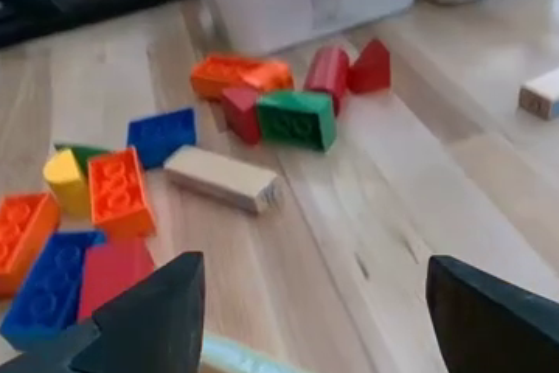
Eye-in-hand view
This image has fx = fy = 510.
The gripper needs to line up with the red block located at x=370, y=69; what side-to-side move does that take in centimeters? Just the number. Positive means right.
=> +6.0
How far forward of the tool tip is the red block located at x=370, y=69, along the tool axis in centimeters? Just the number.
=> 27.7
Tell me the sideways offset of the orange brick located at x=22, y=224 relative to the end effector. Give it in centimeters. Just the number. Positive means right.
=> -15.9
how much further forward from the gripper tips to the orange brick located at x=22, y=224
Give it in centimeters. Just the number.
=> 17.6
